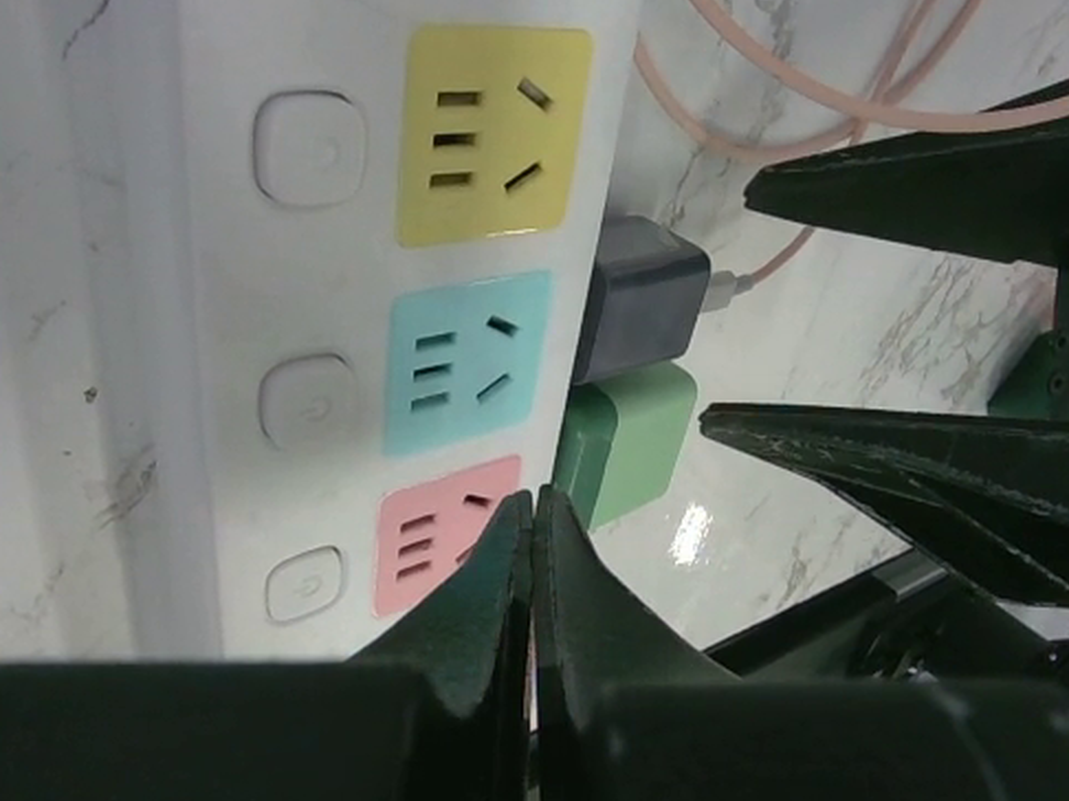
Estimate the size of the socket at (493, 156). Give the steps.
True size: about 3.3 cm
Endpoints: (489, 236), (501, 28)
Apparent size = sqrt((501 - 489)^2 + (236 - 28)^2) = 208 px
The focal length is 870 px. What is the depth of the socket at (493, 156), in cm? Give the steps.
Depth = focal length * true size / apparent size = 870 * 3.3 / 208 = 13.8 cm
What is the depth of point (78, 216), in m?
0.13
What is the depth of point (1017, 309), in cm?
39.2
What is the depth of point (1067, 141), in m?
0.15
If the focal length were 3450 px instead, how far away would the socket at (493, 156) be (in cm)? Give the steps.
Depth = focal length * true size / apparent size = 3450 * 3.3 / 208 = 54.7 cm
